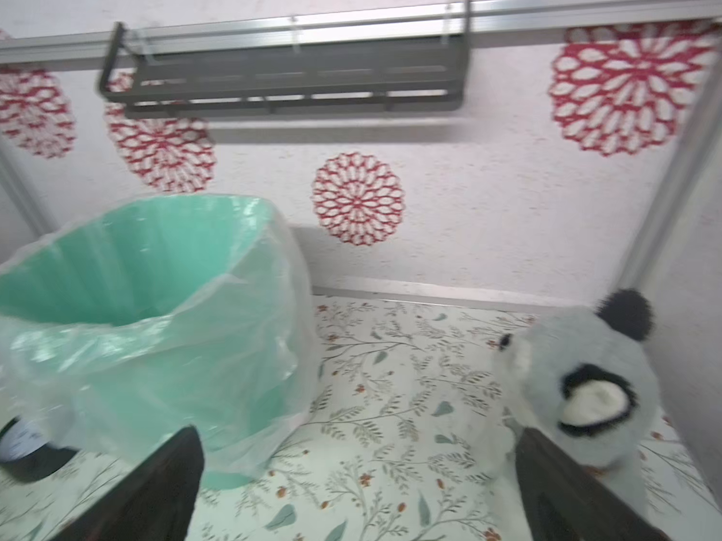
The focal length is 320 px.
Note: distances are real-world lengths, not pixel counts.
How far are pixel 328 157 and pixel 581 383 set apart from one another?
0.46 meters

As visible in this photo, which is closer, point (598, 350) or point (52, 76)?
point (598, 350)

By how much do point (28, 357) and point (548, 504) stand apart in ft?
0.96

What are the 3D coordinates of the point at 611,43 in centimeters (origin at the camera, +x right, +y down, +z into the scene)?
(31.8, -26.9, 40.5)

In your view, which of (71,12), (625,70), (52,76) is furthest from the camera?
(52,76)

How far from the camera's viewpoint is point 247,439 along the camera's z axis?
1.033 ft

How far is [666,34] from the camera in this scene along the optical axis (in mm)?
391

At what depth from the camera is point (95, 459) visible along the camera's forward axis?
42.1 centimetres

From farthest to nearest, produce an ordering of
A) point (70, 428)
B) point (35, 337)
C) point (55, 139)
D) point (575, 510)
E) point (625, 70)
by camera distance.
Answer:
point (55, 139) → point (625, 70) → point (70, 428) → point (35, 337) → point (575, 510)

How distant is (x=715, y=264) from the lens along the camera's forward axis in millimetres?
398

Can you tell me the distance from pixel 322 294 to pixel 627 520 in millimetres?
637

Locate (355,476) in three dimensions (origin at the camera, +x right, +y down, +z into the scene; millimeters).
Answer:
(-6, 226, 384)

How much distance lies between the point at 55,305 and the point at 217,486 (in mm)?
251

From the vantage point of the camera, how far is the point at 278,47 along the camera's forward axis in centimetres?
44.8

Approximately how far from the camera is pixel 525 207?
0.54m

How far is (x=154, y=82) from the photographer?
45.8 centimetres

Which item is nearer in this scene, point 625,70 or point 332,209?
point 625,70

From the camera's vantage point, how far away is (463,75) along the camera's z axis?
1.222 feet

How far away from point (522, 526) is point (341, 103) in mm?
470

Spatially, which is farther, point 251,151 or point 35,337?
point 251,151

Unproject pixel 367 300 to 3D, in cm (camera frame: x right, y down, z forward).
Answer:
(1.2, 5.3, 62.3)

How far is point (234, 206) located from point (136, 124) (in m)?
0.37

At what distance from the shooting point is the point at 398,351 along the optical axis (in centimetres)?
52.2
